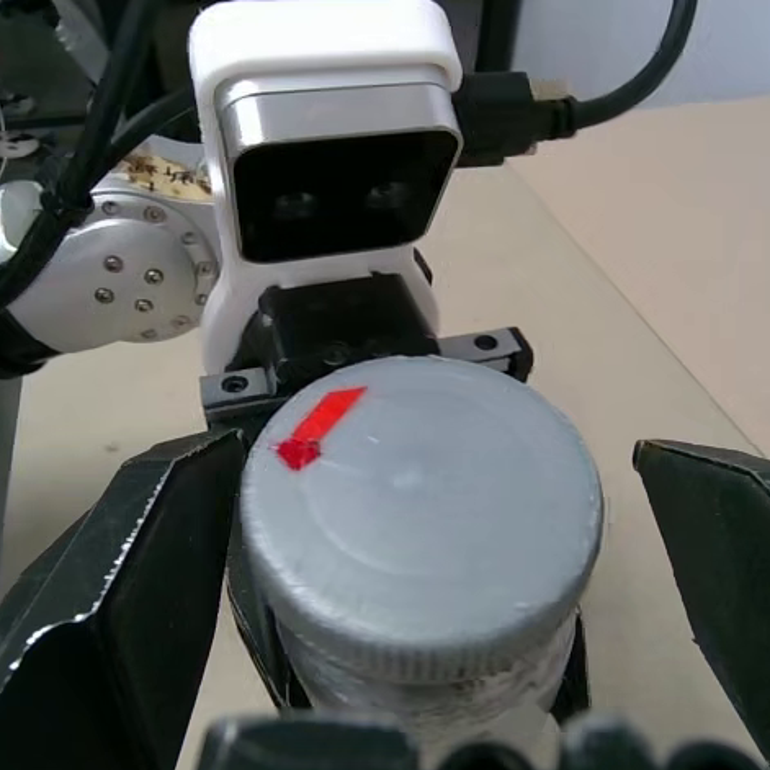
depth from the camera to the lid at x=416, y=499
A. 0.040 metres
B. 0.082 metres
B. 0.082 metres
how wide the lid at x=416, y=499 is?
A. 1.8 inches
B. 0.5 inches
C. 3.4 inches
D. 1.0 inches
A. 1.8 inches
